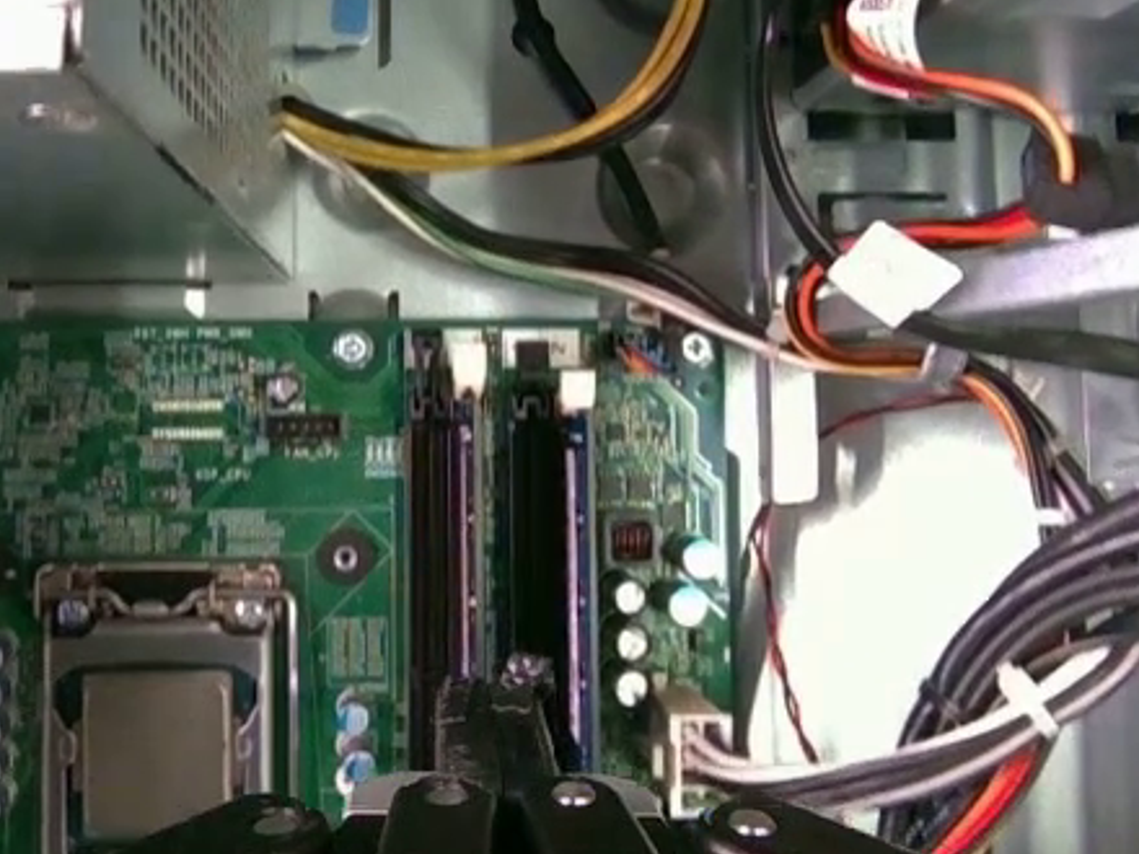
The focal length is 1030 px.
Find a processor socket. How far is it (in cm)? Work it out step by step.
Pixel: (151, 738)
Opposite edges: (46, 720), (294, 713)
Apparent span = √((294 − 46)² + (720 − 713)²) = 248 px
Real span ≈ 4.9 cm
Depth = focal length × real span ÷ apparent span = 1030 × 4.9 ÷ 248 = 20.4 cm
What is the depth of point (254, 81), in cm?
17.2
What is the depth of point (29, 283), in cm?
21.9
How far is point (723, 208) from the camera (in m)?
0.23
